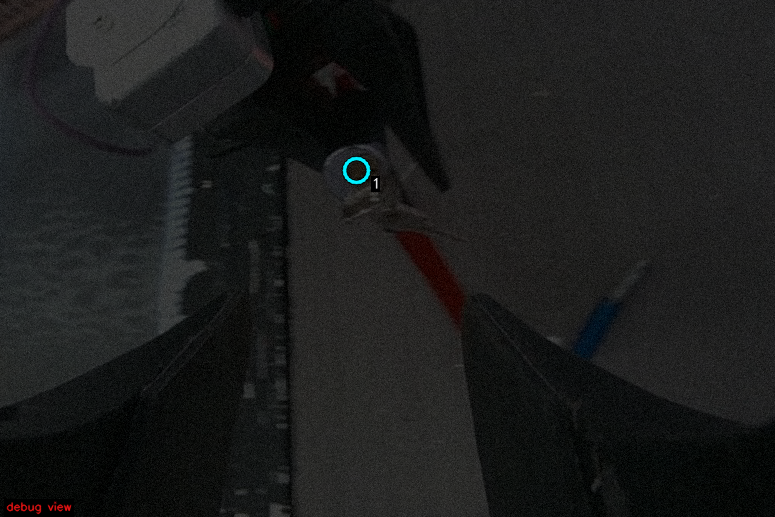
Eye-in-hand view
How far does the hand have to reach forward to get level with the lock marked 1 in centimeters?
Along the tool axis, the lock marked 1 sits beyond the tool tip by 7.4 cm.
